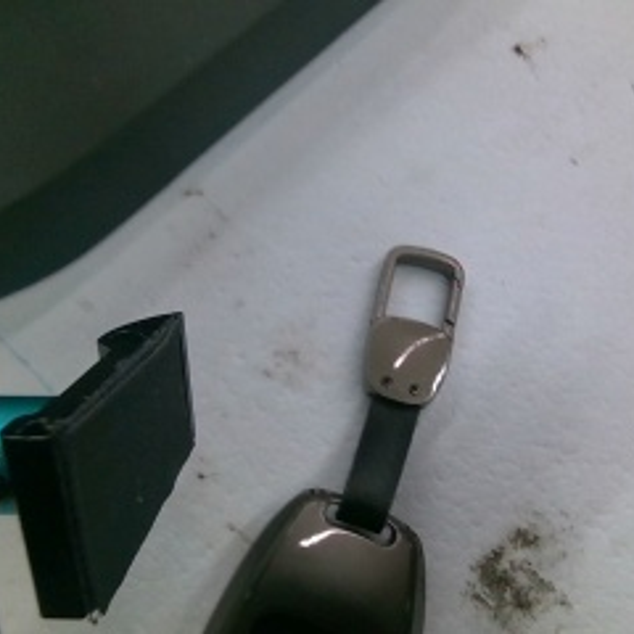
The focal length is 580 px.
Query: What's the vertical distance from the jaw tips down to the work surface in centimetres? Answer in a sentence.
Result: The tips are 3.2 cm up.
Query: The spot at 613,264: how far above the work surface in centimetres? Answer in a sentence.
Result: It's 0.0 cm up.
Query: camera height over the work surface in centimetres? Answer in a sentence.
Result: The camera is at 14.0 cm.
